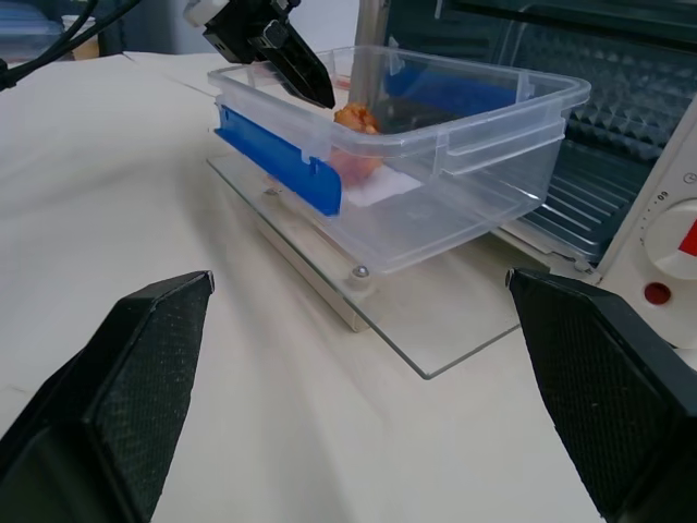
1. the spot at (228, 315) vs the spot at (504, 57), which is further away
The spot at (504, 57).
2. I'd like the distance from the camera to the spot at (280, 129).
Approximately 8.8 inches.
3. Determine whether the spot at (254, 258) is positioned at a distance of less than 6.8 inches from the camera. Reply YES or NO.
NO.
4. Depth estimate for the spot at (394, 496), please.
Approximately 6.4 inches.
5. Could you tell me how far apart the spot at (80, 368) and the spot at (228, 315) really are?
Approximately 7.0 inches.
